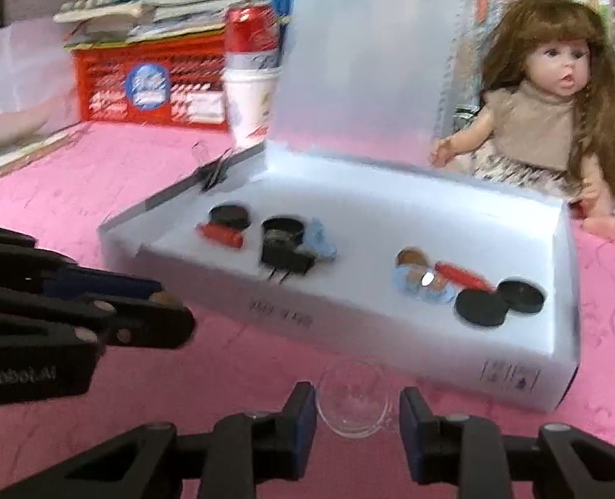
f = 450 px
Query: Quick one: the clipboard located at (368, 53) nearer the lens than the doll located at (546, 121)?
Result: No
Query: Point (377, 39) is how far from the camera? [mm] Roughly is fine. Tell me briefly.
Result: About 489mm.
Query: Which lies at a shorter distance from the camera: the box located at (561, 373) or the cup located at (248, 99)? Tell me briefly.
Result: The box is closest.
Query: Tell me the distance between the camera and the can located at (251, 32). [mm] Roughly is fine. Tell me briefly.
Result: Somewhere near 497mm.
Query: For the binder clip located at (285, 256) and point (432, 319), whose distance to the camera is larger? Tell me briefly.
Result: My answer is the binder clip located at (285, 256).
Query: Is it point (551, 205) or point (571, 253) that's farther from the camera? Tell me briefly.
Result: Farther: point (551, 205)
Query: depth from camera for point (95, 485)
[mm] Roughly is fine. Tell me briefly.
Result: It's about 61mm away.
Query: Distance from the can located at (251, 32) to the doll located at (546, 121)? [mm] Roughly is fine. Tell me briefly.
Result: They're about 343mm apart.
